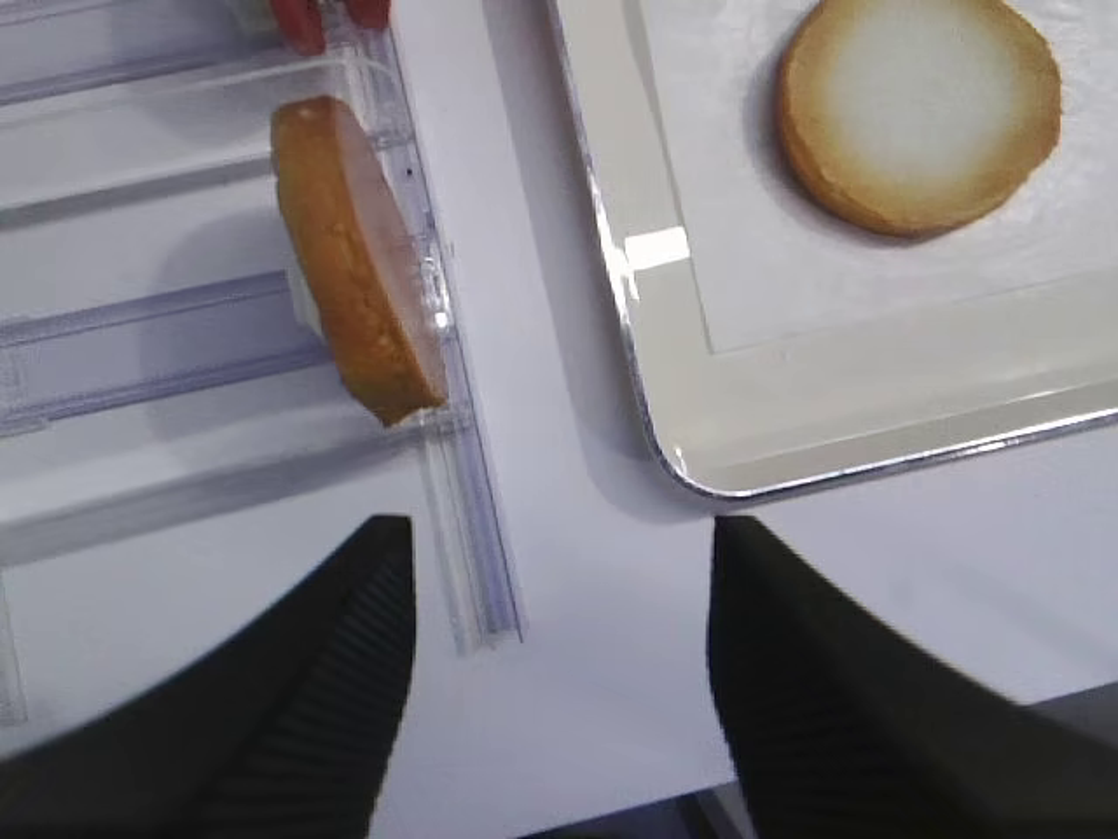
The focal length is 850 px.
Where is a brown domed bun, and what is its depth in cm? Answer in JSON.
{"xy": [358, 289], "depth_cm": 20.6}
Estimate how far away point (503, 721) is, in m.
0.301
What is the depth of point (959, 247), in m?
0.314
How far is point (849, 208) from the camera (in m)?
0.299
